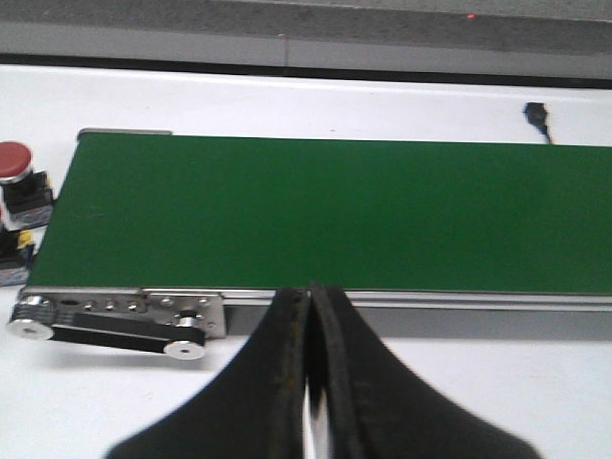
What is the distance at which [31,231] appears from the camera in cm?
43.3

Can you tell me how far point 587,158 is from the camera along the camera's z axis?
423 mm

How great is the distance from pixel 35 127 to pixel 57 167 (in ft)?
0.22

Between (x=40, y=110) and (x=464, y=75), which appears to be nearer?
(x=40, y=110)

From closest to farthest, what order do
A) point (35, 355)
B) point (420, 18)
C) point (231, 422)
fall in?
point (231, 422), point (35, 355), point (420, 18)

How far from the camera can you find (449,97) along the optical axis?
574mm

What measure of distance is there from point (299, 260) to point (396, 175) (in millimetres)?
115

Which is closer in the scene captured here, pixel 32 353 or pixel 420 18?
pixel 32 353

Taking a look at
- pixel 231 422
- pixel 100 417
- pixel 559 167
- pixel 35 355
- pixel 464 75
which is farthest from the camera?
pixel 464 75

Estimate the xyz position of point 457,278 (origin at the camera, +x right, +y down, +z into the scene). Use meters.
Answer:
(0.106, 0.034, 0.347)

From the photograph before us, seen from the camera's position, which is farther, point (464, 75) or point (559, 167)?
point (464, 75)

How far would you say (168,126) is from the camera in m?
0.52

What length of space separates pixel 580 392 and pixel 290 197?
260mm

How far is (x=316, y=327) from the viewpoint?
108mm

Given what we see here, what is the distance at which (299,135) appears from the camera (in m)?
0.52

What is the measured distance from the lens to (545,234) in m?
0.37

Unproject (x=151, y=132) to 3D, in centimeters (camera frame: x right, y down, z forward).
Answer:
(-13.1, -8.2, 41.5)

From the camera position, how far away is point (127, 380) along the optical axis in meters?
0.36

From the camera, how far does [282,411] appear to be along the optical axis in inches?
2.73

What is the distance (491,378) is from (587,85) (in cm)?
41.7

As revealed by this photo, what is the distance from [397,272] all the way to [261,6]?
12.91 inches

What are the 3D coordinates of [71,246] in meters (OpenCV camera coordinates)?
(-0.163, 0.011, 0.345)

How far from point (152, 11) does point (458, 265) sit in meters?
0.41
